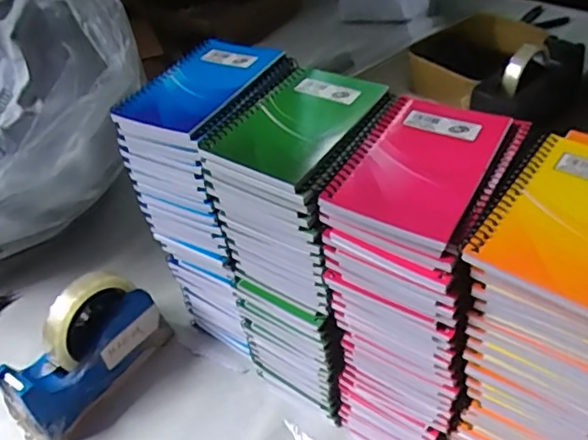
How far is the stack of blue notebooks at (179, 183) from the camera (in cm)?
55.0
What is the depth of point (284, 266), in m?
0.452
